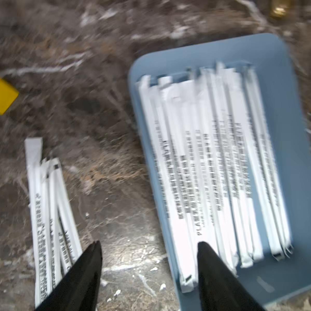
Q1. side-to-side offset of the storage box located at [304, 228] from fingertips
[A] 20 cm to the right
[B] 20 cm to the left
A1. A

